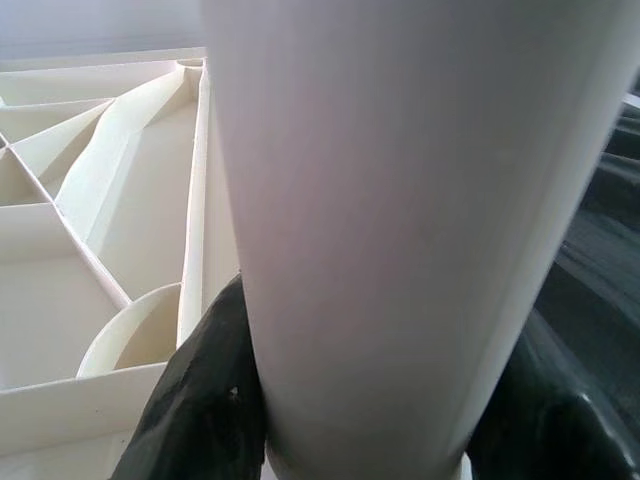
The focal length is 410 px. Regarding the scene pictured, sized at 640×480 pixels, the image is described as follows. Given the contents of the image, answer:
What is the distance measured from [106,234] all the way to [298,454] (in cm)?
17.5

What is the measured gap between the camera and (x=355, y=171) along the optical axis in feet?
0.164

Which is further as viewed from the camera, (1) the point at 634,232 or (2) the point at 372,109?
(1) the point at 634,232

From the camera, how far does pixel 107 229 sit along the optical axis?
20.4 centimetres

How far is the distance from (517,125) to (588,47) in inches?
0.40

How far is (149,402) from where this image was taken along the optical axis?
5.8 centimetres

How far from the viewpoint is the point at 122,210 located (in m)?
0.220

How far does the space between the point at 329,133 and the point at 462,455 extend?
53mm

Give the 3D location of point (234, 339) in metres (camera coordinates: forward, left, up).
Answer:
(0.061, 0.013, -0.016)

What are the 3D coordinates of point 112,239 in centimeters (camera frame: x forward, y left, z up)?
(19.6, 10.0, -0.3)

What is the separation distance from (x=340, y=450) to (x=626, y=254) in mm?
187

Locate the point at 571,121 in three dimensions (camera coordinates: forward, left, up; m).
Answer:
(0.048, -0.030, 0.013)

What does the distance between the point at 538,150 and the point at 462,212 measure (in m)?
0.011

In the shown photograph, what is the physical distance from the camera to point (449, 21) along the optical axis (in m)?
0.042

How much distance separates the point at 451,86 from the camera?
0.045 m

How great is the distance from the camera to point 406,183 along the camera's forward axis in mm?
50

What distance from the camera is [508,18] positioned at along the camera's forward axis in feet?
0.137

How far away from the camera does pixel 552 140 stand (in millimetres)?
48

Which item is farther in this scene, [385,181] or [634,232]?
[634,232]
